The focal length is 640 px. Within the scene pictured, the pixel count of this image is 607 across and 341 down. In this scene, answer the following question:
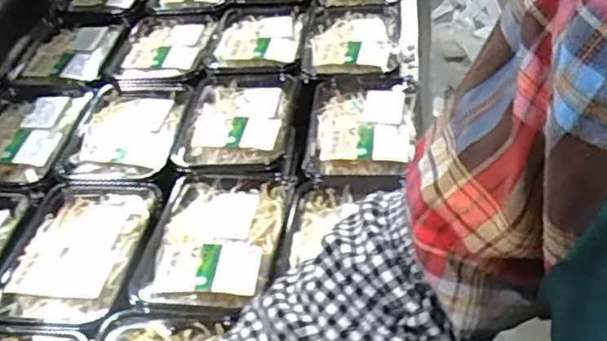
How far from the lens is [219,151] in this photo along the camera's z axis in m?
0.699

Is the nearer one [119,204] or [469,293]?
[469,293]

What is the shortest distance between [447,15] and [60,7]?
2128 millimetres

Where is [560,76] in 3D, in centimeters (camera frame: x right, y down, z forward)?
(8.8, -3.2, 22.0)

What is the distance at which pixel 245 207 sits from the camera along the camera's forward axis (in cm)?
63.8

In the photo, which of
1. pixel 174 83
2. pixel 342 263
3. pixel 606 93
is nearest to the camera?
pixel 606 93

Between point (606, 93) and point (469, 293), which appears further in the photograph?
point (469, 293)

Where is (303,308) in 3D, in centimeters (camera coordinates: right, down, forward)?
(0.0, 7.6, 35.4)

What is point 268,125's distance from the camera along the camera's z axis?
0.727 m

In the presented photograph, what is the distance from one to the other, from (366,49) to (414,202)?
54.9cm

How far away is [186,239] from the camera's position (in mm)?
608

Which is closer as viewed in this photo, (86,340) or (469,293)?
(469,293)

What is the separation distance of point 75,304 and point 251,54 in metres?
0.404

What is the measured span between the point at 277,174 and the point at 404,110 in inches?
6.63

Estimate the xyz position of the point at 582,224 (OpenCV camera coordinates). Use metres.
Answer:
(0.107, 0.021, 0.246)

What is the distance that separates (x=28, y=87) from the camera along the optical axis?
0.842 metres

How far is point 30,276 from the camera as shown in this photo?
58.8cm

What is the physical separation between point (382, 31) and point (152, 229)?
1.446 ft

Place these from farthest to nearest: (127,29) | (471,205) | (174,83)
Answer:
(127,29) > (174,83) > (471,205)

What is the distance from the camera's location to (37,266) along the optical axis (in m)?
0.597

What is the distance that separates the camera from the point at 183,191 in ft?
2.193

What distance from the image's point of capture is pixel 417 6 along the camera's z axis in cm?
121.7

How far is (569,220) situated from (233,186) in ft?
1.487
